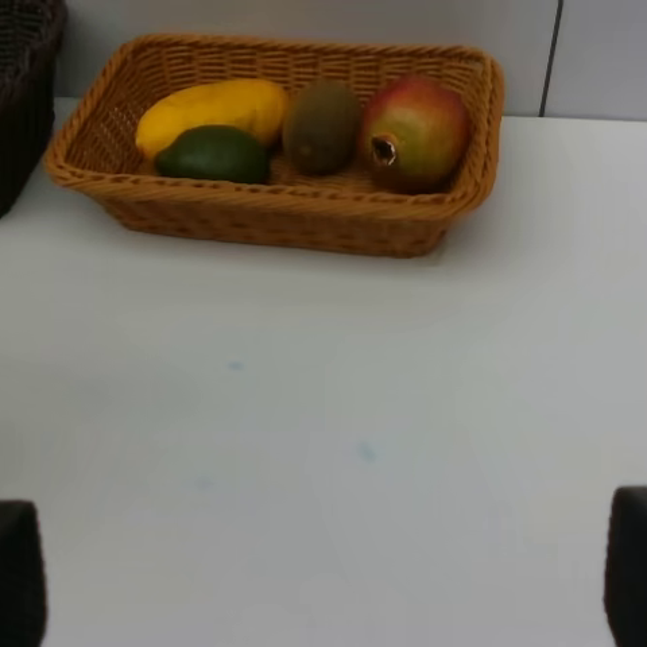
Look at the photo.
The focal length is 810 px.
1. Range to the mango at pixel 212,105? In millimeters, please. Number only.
608
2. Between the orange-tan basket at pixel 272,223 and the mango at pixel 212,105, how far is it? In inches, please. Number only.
4.9
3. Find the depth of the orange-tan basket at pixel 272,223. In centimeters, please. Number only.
54.6
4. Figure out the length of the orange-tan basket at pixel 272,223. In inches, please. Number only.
11.8
